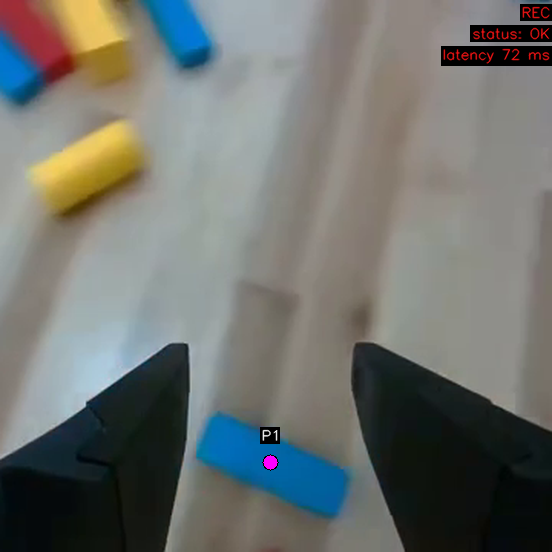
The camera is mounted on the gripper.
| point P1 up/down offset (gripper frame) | Down: 11.0cm |
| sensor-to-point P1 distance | 24.2cm |
